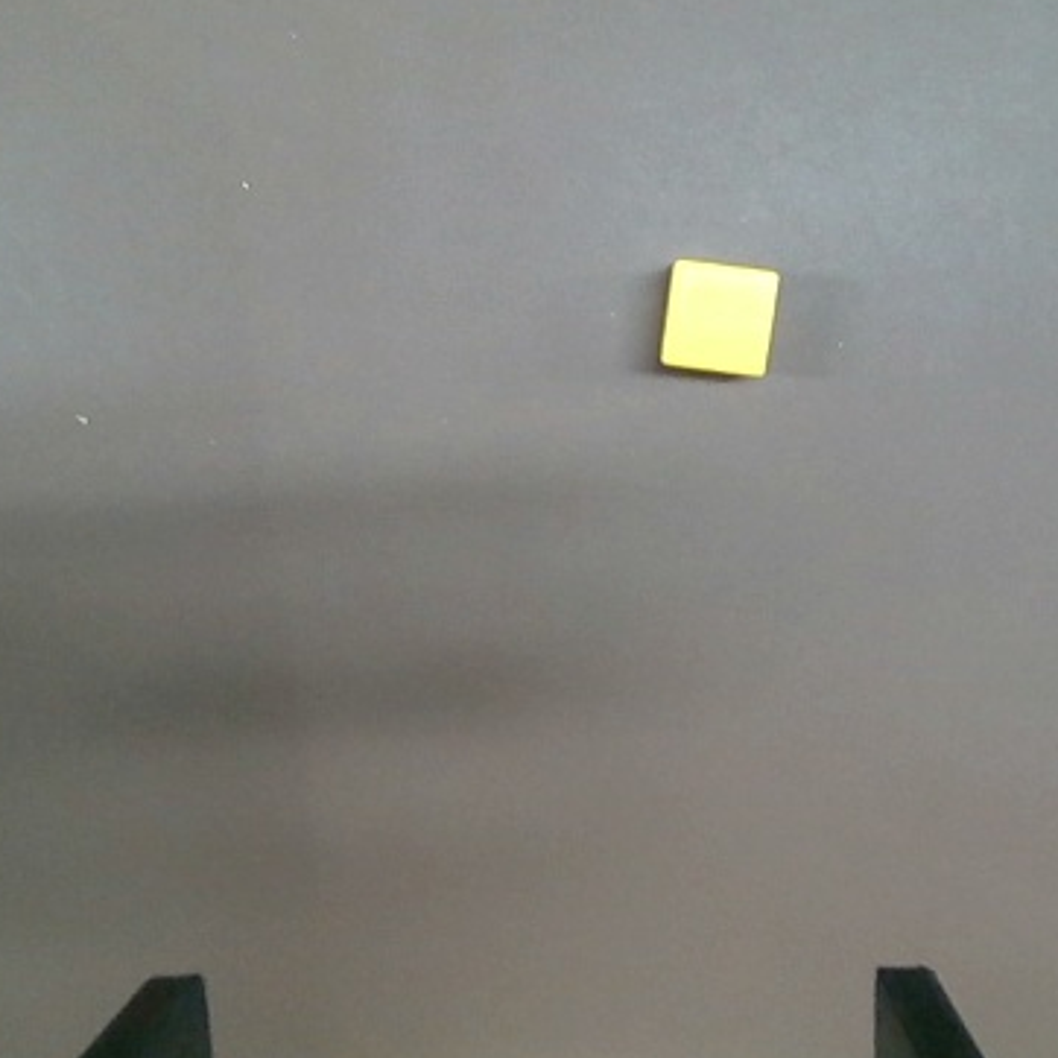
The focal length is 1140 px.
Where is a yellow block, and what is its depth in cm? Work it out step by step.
Pixel: (717, 325)
Edges: (712, 372), (727, 265)
Size in pixels = √((727 − 712)² + (372 − 265)²) = 108 px
Real size ≈ 5.1 cm
Distance = focal length × real size ÷ size in pixels = 1140 × 5.1 ÷ 108 = 53.8 cm
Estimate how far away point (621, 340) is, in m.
0.589
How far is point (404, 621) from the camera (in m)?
0.627
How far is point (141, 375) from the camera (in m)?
0.600
